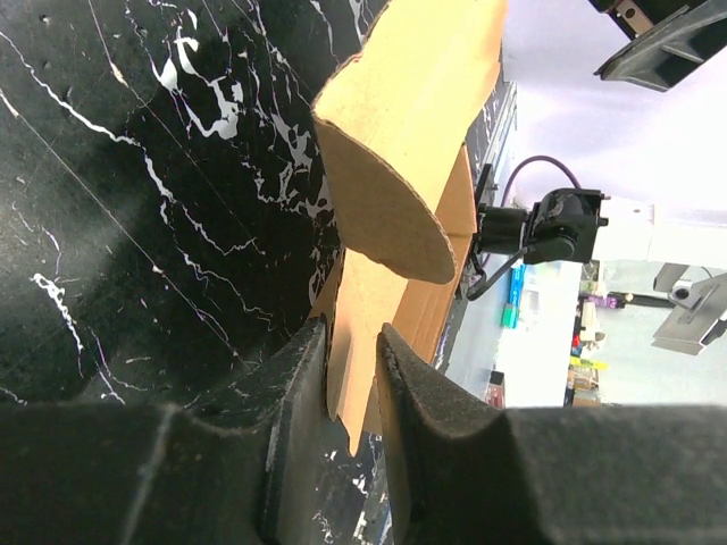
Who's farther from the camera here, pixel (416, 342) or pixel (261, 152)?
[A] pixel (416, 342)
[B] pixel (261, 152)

A

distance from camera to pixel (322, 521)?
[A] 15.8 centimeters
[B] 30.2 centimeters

B

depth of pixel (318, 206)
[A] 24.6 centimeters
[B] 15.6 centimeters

A

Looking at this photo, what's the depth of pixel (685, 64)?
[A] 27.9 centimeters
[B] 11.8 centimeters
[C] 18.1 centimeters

A

